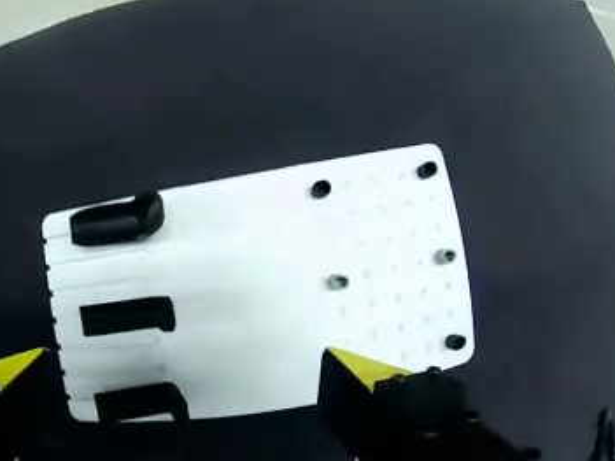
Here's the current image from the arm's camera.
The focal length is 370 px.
- Camera distance of pixel x=424, y=81? Answer in cm. Just the number.
= 27.4
- What's the depth of pixel x=311, y=347 in this frame? Answer in cm. Just the number.
= 23.4
- How far does pixel x=211, y=125 lie from the point of view of this shot? Answer in cm. Just the number.
= 24.8
- How far is pixel x=205, y=111 from me, looking through this camera? Answer in cm. Just the number.
= 24.9
- Relative to the camera, is pixel x=91, y=382 nearer than pixel x=307, y=90?
= Yes
- distance camera pixel x=370, y=291
Answer in cm. Just the number.
= 24.3
